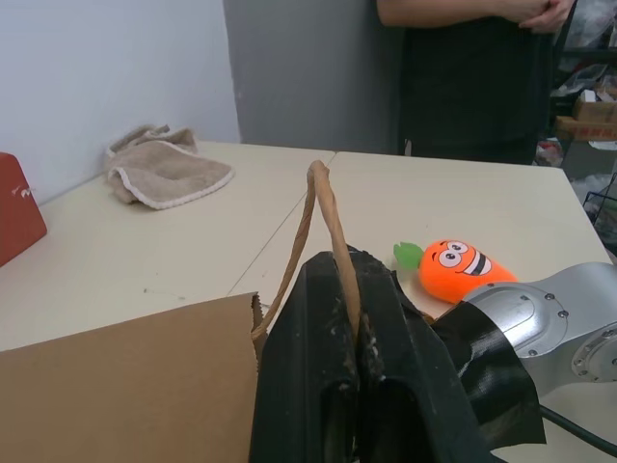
(1) what's the real distance point (278, 342) to point (517, 82)
In cm, please. Roughly is fine.
Solution: Approximately 101 cm.
(2) If you measured straight from point (598, 287) to point (336, 344) with a ruler, what would you get? In cm, please. Roughly is fine.
Solution: 22 cm
(3) Point (401, 303) is how far from the camera? In cm, please. Roughly is fine.
Solution: Point (401, 303) sits about 7 cm away.
(4) Say the depth of point (278, 342). In cm, please. Roughly is fine.
Solution: Approximately 6 cm.
(5) In the actual world, point (401, 303) is how far from point (175, 167)? In cm, please. Roughly is fine.
Solution: About 71 cm apart.
(6) Point (580, 362) — depth? In cm, please. Roughly is fine.
Solution: About 21 cm from the camera.
(7) From where this photo was taken, how far away is point (336, 344)? In cm, please. Roughly is fine.
Solution: About 6 cm.
(8) Which of point (175, 167) and point (517, 82) is the camera farther from?
Solution: Point (517, 82) is farther.
